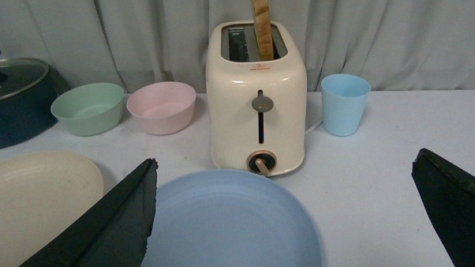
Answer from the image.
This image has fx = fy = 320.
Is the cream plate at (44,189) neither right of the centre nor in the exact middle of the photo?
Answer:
Yes.
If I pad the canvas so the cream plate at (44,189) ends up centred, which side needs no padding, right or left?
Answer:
Right.
